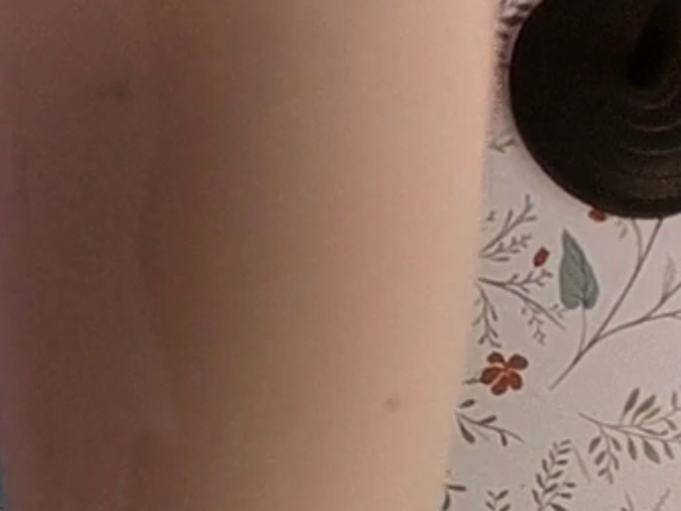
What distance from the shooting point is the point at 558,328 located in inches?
10.84

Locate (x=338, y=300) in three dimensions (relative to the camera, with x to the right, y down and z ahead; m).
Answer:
(0.000, 0.003, 0.044)

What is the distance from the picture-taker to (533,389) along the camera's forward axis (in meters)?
0.272

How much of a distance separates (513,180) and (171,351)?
265 mm

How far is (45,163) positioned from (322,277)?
1.9 cm

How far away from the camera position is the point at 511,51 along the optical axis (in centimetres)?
30.1

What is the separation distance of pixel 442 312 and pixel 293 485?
0.64 inches

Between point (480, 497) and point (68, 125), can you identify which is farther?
point (480, 497)

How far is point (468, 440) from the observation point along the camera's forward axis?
10.73 inches

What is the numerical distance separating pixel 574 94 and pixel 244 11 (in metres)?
0.265

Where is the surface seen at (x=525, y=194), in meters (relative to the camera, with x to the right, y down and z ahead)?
(0.079, -0.026, 0.288)

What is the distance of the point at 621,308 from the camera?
273 mm

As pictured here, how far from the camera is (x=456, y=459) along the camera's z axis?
0.272m

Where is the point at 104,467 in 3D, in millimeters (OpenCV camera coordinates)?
(-16, 14, 43)

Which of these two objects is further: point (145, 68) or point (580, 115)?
point (580, 115)

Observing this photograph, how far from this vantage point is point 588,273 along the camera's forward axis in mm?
277

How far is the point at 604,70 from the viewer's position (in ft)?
0.901

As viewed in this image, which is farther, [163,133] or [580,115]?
[580,115]

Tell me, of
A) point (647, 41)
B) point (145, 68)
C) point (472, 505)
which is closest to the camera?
point (145, 68)

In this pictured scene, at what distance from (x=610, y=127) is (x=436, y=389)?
24.9 cm

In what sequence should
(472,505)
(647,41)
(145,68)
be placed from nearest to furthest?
(145,68) < (647,41) < (472,505)

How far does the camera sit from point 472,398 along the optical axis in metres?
0.276
